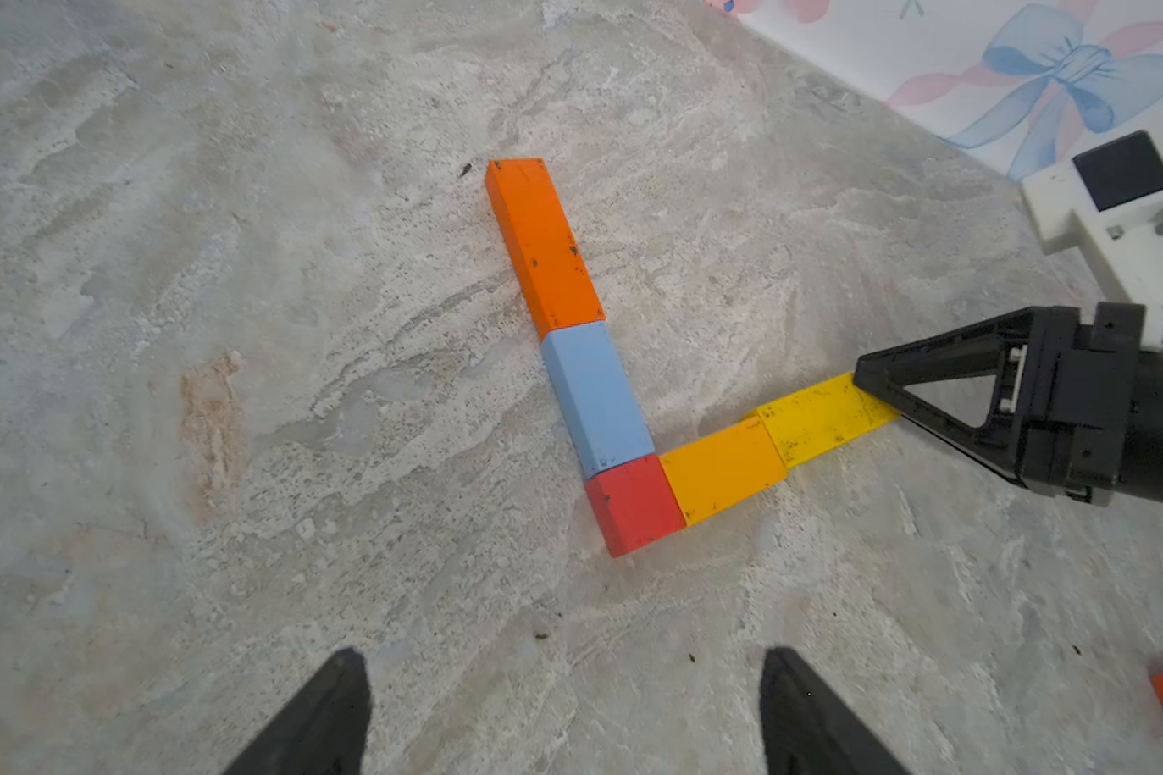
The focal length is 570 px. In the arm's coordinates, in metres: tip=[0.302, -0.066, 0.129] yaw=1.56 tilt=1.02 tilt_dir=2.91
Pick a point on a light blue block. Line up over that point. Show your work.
Light blue block: at (606, 421)
Going straight down, the gripper lands at: (448, 681)
Error right in the image ≈ 0.053 m
Error up in the image ≈ 0.090 m
Image right, in the arm's axes = (cos(yaw), sin(yaw)) = (cos(1.56), sin(1.56)) = (0.011, 1.000)
Image up, in the arm's axes = (-sin(yaw), cos(yaw)) = (-1.000, 0.011)
Move = error right × image right + error up × image up = 0.053 × (0.011, 1.000) + 0.090 × (-1.000, 0.011) = (-0.089, 0.054) m
Goal = tip + move = (0.302, -0.066) + (-0.089, 0.054) = (0.213, -0.012) m
Length of the move = √((-0.089)² + 0.054²) = 0.104 m
Lined up to begin with (within 0.02 m)? 0.104 ≥ 0.02, so no
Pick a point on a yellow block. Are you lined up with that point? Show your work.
Yellow block: at (729, 463)
Going straight down, the gripper lands at: (448, 681)
Error right in the image ≈ 0.111 m
Error up in the image ≈ 0.078 m
Image right, in the arm's axes = (cos(yaw), sin(yaw)) = (cos(1.56), sin(1.56)) = (0.011, 1.000)
Image up, in the arm's axes = (-sin(yaw), cos(yaw)) = (-1.000, 0.011)
Move = error right × image right + error up × image up = 0.111 × (0.011, 1.000) + 0.078 × (-1.000, 0.011) = (-0.077, 0.112) m
Goal = tip + move = (0.302, -0.066) + (-0.077, 0.112) = (0.225, 0.046) m
Length of the move = √((-0.077)² + 0.112²) = 0.136 m
Lined up (within 0.02 m)? 0.136 ≥ 0.02, so no
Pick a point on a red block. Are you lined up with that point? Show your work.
Red block: at (634, 502)
Going straight down, the gripper lands at: (448, 681)
Error right in the image ≈ 0.064 m
Error up in the image ≈ 0.059 m
Image right, in the arm's axes = (cos(yaw), sin(yaw)) = (cos(1.56), sin(1.56)) = (0.011, 1.000)
Image up, in the arm's axes = (-sin(yaw), cos(yaw)) = (-1.000, 0.011)
Move = error right × image right + error up × image up = 0.064 × (0.011, 1.000) + 0.059 × (-1.000, 0.011) = (-0.058, 0.065) m
Goal = tip + move = (0.302, -0.066) + (-0.058, 0.065) = (0.244, -0.001) m
Length of the move = √((-0.058)² + 0.065²) = 0.087 m
Lined up (within 0.02 m)? 0.087 ≥ 0.02, so no
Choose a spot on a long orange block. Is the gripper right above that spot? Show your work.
Long orange block: at (543, 248)
Going straight down, the gripper lands at: (448, 681)
Error right in the image ≈ 0.023 m
Error up in the image ≈ 0.164 m
Image right, in the arm's axes = (cos(yaw), sin(yaw)) = (cos(1.56), sin(1.56)) = (0.011, 1.000)
Image up, in the arm's axes = (-sin(yaw), cos(yaw)) = (-1.000, 0.011)
Move = error right × image right + error up × image up = 0.023 × (0.011, 1.000) + 0.164 × (-1.000, 0.011) = (-0.164, 0.025) m
Goal = tip + move = (0.302, -0.066) + (-0.164, 0.025) = (0.138, -0.041) m
Length of the move = √((-0.164)² + 0.025²) = 0.166 m
Lined up (within 0.02 m)? 0.166 ≥ 0.02, so no
